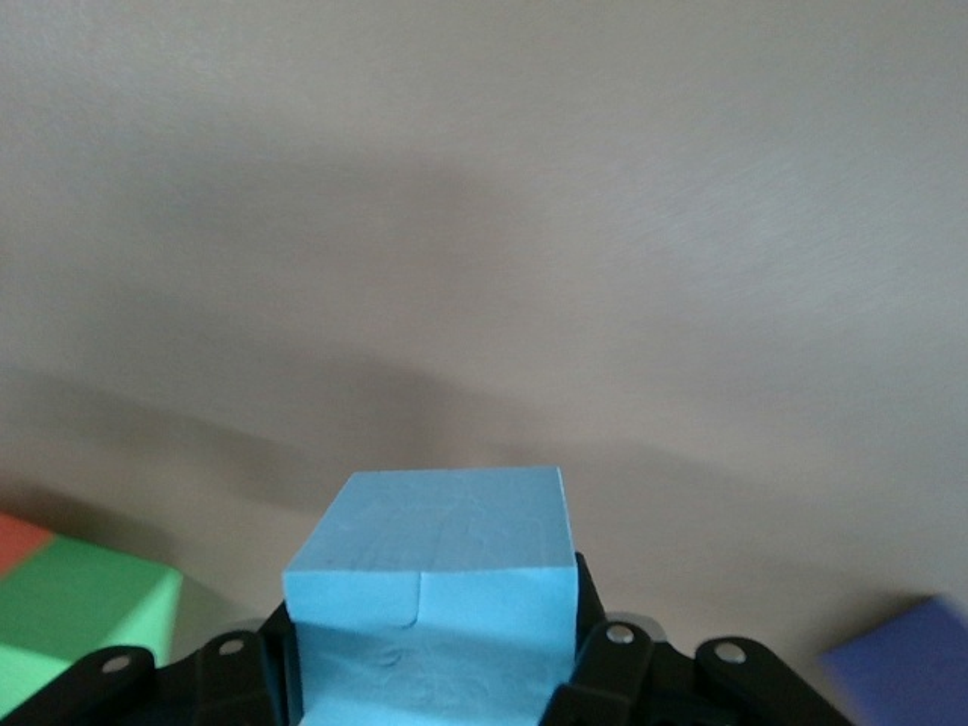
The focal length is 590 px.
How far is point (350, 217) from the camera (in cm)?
22.4
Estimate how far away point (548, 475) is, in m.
0.17
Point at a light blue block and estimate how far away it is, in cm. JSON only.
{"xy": [431, 586], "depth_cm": 11.8}
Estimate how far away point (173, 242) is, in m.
0.23
